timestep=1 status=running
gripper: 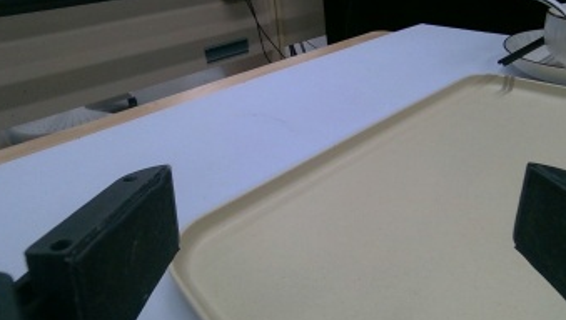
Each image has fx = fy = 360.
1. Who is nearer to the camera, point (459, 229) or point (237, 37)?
point (459, 229)
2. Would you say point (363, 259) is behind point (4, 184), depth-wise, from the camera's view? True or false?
false
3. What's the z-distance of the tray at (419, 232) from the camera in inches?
8.3 in
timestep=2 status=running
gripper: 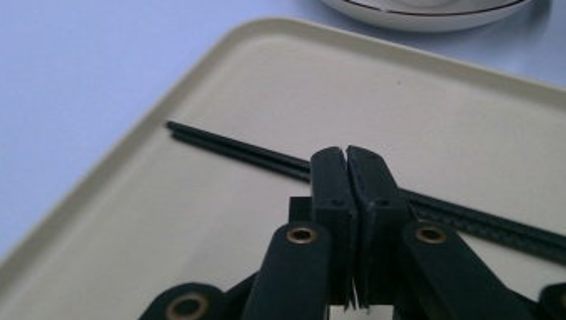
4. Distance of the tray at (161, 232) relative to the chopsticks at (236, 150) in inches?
2.1 in
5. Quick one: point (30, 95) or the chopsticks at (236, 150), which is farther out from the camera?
point (30, 95)
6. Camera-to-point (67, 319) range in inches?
5.9 in
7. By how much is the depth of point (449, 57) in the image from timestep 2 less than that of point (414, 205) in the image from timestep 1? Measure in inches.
1.5 in
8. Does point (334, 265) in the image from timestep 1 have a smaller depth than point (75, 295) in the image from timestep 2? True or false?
false
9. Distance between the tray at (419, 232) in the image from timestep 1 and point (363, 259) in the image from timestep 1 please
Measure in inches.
1.6 in
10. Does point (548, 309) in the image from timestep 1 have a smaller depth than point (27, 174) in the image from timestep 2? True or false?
true
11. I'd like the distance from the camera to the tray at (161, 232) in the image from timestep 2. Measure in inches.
6.6 in
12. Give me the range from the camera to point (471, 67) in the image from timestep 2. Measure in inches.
7.5 in
